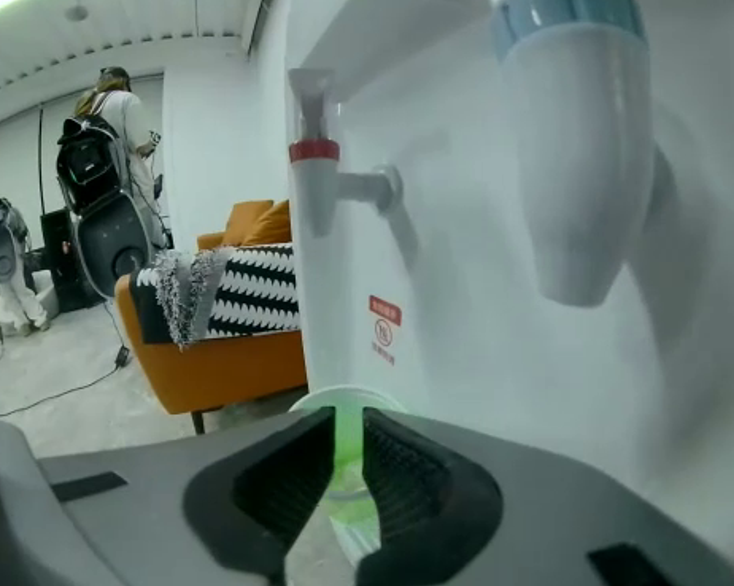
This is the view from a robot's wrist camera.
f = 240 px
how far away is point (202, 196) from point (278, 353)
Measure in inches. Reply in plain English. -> About 97.2 inches apart.
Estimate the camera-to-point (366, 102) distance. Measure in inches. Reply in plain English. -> 4.9 inches from the camera.
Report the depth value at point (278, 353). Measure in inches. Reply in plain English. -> 22.9 inches or so.
